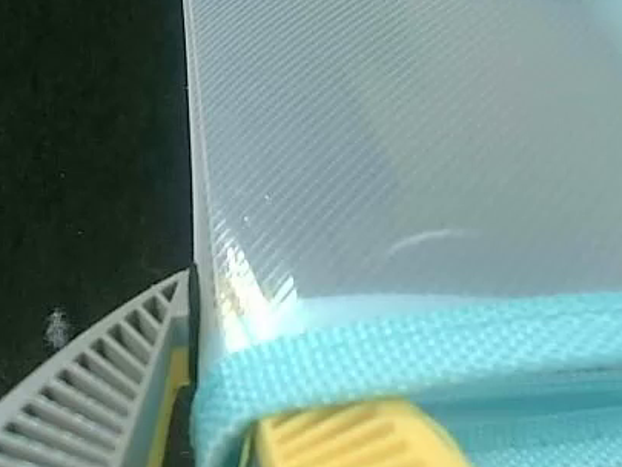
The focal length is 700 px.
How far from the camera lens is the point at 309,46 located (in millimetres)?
205

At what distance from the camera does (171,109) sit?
242 mm

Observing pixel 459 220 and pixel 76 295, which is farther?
pixel 76 295

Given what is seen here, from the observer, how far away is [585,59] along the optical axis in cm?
20.6

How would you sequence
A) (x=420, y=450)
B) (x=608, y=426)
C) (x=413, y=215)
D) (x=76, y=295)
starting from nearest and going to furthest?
(x=420, y=450)
(x=608, y=426)
(x=413, y=215)
(x=76, y=295)

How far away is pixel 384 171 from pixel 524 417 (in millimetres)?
77

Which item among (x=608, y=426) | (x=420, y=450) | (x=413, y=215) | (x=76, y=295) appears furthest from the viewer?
(x=76, y=295)

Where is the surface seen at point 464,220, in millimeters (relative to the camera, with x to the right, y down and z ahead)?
(37, -3, 173)

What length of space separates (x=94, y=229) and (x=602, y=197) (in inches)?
6.25

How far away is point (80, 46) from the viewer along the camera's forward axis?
24.2 centimetres

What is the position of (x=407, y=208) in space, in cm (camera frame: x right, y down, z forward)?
(2.4, -0.6, 17.4)

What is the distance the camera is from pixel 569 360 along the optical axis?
103 mm

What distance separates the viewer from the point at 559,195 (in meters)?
0.18

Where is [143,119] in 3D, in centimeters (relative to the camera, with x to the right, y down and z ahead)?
(-5.9, -4.0, 24.1)

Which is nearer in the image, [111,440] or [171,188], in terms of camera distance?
[111,440]

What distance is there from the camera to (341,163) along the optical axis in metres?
0.18

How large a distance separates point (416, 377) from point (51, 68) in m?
0.19

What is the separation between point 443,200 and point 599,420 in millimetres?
68

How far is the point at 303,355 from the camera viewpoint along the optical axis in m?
0.10

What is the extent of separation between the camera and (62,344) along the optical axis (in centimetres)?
23.4

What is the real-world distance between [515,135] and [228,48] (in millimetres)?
85

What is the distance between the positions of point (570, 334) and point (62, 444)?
0.236 ft

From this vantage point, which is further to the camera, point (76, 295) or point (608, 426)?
point (76, 295)
